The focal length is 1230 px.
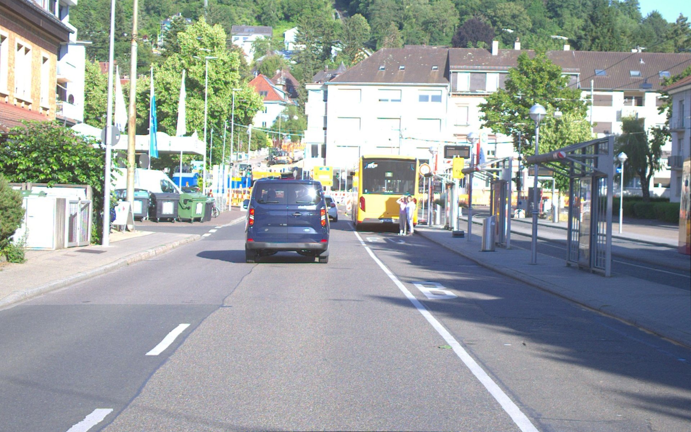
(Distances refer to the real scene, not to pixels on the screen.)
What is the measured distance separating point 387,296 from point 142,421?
11137 millimetres

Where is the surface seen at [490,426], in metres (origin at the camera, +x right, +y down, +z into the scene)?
(1.01, 1.46, 8.42)

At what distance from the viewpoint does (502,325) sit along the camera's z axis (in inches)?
607

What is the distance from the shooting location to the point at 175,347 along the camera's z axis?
41.7 feet

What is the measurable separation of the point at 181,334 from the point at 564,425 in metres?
6.23

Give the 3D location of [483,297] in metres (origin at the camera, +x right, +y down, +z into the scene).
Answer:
(2.25, 1.36, 19.77)

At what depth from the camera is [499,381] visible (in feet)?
34.8

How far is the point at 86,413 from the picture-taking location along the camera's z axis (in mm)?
8757

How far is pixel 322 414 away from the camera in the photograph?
346 inches

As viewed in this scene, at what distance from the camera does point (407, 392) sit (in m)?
9.74

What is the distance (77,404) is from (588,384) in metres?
4.33

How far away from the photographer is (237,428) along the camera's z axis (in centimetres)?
828

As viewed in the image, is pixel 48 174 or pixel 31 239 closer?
pixel 31 239

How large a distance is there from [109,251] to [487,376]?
2135cm

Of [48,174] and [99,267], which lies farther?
[48,174]

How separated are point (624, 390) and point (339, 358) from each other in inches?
113

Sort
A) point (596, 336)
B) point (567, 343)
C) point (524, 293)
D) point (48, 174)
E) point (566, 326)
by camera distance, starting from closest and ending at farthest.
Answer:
point (567, 343)
point (596, 336)
point (566, 326)
point (524, 293)
point (48, 174)

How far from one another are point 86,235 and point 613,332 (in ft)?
66.2

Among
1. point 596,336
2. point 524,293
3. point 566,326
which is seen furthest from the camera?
point 524,293

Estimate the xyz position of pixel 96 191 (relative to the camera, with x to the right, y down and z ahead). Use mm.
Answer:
(-6717, -550, 33538)

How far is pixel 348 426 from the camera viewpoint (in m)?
8.41

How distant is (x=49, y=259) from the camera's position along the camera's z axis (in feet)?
85.4
